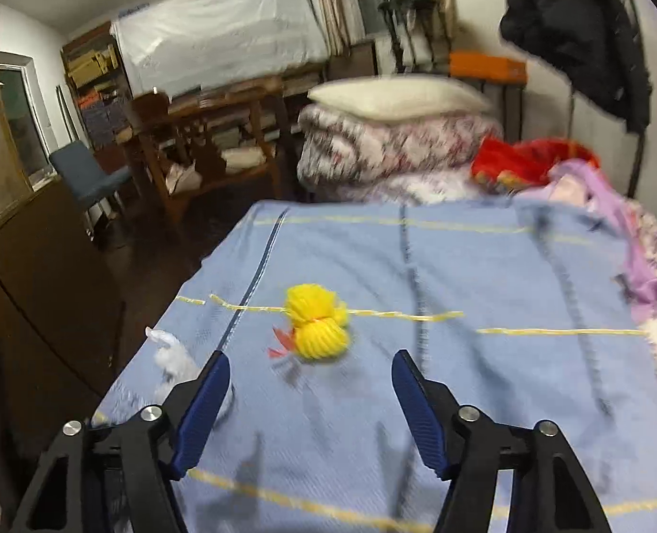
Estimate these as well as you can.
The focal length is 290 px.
Query: If you measured straight from the point at x=457, y=197 to the point at x=334, y=69 with a ruler, what would you get?
Result: 261cm
Query: What's the camera depth reading for the point at x=510, y=70?
Result: 87cm
Query: Compute the depth difference, the point at x=497, y=99 minus the point at x=457, y=197.
Result: 52cm
